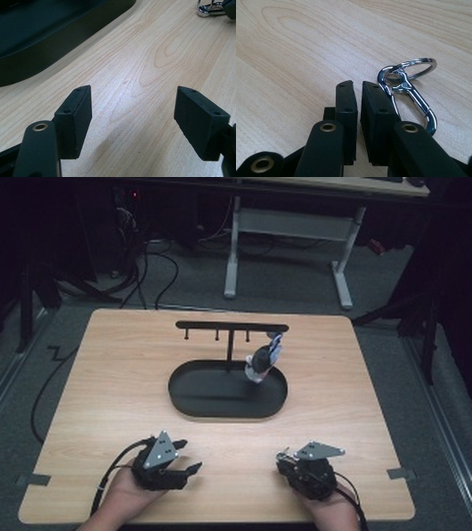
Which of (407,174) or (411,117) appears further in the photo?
(411,117)

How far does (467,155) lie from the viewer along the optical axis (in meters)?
0.105

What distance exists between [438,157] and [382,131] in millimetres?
23

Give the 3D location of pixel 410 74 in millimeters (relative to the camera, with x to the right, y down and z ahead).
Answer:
(37, -9, 128)

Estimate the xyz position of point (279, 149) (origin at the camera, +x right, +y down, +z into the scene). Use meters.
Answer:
(-0.044, 0.036, 0.110)

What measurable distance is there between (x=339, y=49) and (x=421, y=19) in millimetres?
65

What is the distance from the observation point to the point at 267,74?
0.436ft

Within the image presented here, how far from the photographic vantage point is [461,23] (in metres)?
0.144

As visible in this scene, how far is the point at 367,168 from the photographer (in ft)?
0.341

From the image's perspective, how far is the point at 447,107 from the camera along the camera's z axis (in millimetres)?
117

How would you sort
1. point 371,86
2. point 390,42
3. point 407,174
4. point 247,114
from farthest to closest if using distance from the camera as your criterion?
point 390,42, point 247,114, point 371,86, point 407,174

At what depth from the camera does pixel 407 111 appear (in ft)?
0.383

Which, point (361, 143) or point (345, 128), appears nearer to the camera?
point (345, 128)

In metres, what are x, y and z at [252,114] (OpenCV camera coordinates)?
(-0.066, 0.017, 0.120)

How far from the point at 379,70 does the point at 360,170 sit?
0.208 feet

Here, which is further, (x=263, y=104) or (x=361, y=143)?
(x=263, y=104)

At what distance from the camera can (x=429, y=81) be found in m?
0.125

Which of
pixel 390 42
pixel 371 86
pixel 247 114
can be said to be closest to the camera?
pixel 371 86

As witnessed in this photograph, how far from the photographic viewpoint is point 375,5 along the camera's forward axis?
0.157 metres

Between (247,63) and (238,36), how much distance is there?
3.0 centimetres

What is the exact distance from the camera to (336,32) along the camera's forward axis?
0.146 meters

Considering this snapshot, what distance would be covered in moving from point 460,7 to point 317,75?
0.118 m
